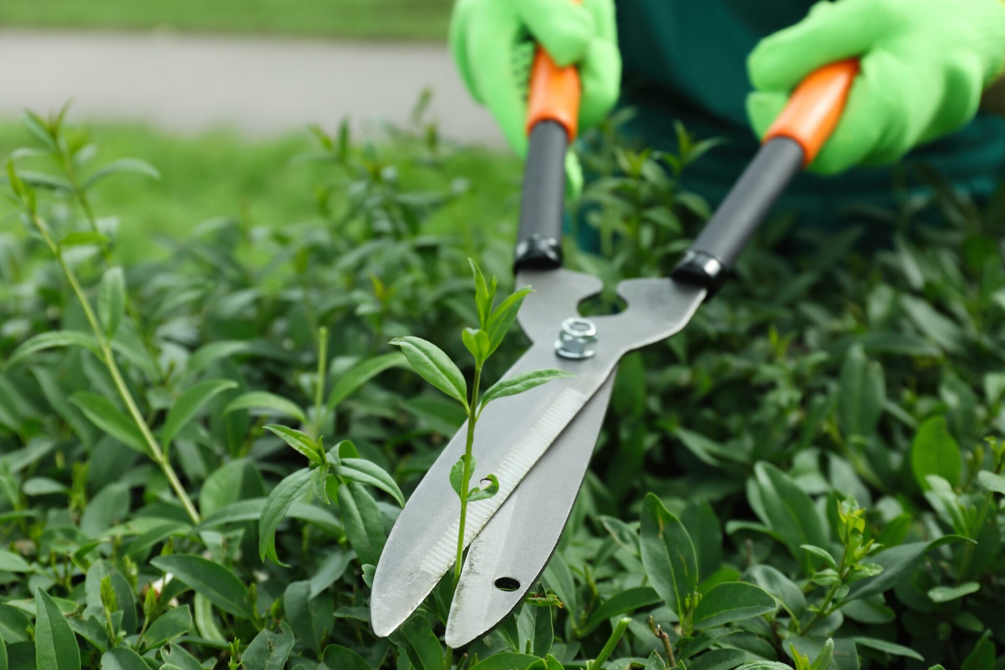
How far back from the lens is the upright stem near 119,378 in centimetres? Roughly is fine. Answer in a sentence.
=> That's 83 cm.
Give the range difference of the orange rubber grip near 816,108 relative to the young shoot near 475,398. Use centimetres. Roughly is fine. Answer in a sentence.
=> It's 31 cm farther away.
How do the spot at pixel 719,457 and the metal blade near 517,430 compare, which is closer to the camera? Answer in a sentence.
=> The metal blade near 517,430 is closer.
Which lies at the greater depth: the spot at pixel 538,237 or the spot at pixel 557,474? Answer in a sentence.
=> I think the spot at pixel 538,237.
Give me the direct distance from the black metal handle shaft near 741,213 to the young shoot near 475,398. Use centimetres. Roughly is fine. Tell me briefly.
=> Straight line: 30 cm.
